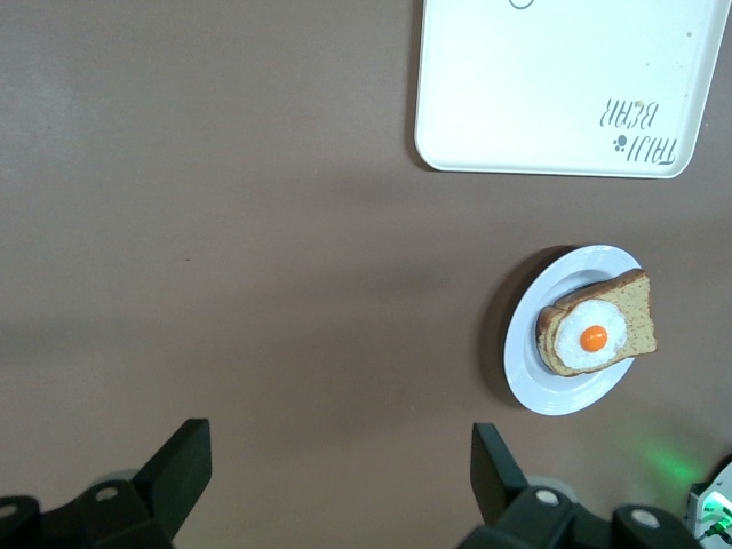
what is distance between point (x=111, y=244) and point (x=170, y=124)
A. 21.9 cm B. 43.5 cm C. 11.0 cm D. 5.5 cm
C
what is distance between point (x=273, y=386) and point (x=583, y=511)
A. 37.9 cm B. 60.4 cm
A
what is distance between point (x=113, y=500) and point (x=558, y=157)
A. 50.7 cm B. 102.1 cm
A
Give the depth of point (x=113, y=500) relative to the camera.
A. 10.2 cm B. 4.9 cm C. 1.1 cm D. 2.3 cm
A
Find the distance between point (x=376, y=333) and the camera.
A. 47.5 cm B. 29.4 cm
A
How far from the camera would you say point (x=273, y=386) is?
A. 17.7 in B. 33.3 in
A
